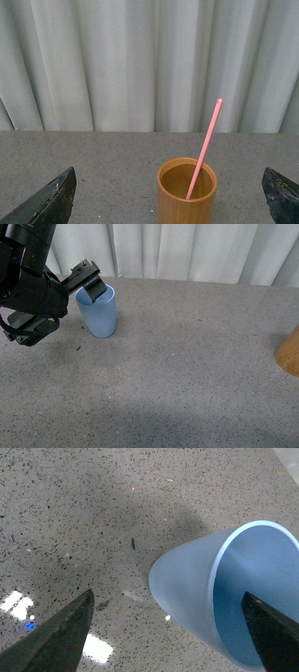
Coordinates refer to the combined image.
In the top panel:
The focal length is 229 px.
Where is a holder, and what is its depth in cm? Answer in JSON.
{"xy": [185, 213], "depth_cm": 28.6}
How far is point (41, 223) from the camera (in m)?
0.073
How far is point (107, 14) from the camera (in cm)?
48.4
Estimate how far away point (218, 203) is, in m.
0.425
